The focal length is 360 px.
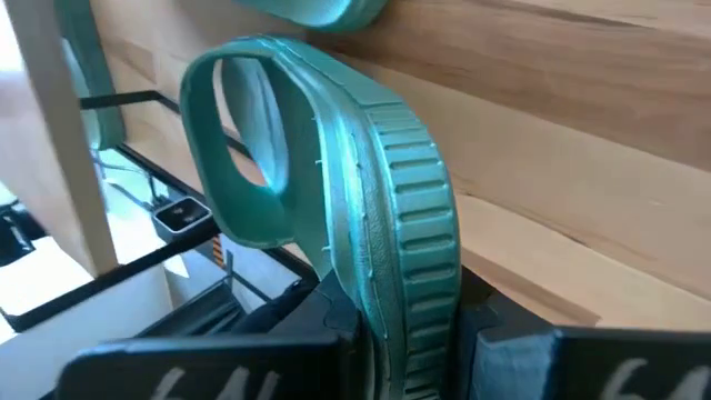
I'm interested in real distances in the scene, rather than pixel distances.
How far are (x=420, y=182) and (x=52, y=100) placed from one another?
0.128 m

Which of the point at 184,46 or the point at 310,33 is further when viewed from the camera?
the point at 184,46

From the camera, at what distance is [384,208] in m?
0.069

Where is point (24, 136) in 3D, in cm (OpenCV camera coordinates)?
(-13.2, -2.5, 13.9)

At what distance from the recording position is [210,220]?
34.9cm

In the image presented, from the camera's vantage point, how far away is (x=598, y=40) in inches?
5.68

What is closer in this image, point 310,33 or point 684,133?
point 684,133

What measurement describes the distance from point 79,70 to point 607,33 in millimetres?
461

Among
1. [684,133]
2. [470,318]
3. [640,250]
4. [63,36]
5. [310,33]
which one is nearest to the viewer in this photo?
[470,318]

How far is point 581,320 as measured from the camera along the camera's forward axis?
19.6cm

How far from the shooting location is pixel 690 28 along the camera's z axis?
0.129m

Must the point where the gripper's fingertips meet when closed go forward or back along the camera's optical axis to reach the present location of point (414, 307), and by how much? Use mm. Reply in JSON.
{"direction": "back", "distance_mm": 40}

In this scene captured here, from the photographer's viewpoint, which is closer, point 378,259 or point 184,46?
point 378,259

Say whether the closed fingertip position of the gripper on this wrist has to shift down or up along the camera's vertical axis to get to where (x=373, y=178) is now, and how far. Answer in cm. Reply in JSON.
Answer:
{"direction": "up", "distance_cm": 2.3}

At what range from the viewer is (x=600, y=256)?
17.7cm

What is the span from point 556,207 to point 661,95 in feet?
0.208

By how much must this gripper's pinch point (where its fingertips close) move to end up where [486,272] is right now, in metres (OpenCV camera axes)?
(0.064, 0.025, 0.109)

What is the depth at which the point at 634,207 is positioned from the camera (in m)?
0.160

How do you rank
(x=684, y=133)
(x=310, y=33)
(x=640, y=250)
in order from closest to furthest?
(x=684, y=133) → (x=640, y=250) → (x=310, y=33)

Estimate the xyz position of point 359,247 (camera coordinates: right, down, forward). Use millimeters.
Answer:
(-1, 9, 70)

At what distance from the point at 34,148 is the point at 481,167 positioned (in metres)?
0.199

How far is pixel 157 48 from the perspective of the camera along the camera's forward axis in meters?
0.322

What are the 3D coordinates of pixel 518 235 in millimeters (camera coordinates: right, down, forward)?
(85, 19, 197)

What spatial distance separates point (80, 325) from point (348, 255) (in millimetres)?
3454

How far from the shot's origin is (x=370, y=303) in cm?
6.8

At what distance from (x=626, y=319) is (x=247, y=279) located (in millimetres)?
2089

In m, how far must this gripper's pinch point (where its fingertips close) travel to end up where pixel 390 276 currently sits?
0.042
